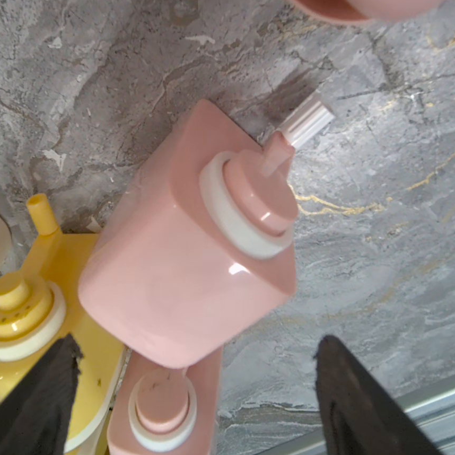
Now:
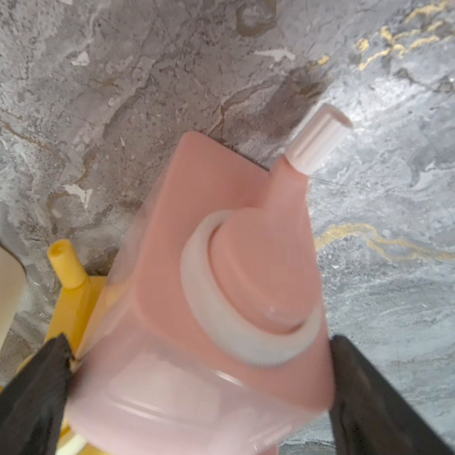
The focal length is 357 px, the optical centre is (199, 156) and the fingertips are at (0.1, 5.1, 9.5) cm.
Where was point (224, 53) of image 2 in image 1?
[162, 38]
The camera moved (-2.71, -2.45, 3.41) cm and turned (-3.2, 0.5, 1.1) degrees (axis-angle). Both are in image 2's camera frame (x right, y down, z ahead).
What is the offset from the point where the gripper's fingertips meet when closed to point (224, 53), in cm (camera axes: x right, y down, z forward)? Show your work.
Same point in image 1: (162, 38)
Lens distortion: small
Without the rotation = (162, 38) rotated by (3.2, -0.5, -1.1) degrees = (156, 16)
Parallax in x = 156 - 224 = -68 px
Pixels from centre = 156 - 199 = -43 px
Depth = (focal length * move right - pixels from centre * move ahead) / parallax = (357 * (-2.71) - (-43) * 3.41) / (-68) = (-967.47 - (-146.63)) / (-68) = -820.84 / (-68) = 12.1 cm
Right of the camera ~ 0.9 cm
Down from the camera ~ -3.2 cm
Offset = (right, down, depth) - fingertips = (0.9, -3.2, 12.1) - (0.1, 5.1, 9.5) = (0.8, -8.3, 2.6) cm
Is that point where the fingertips would close? no
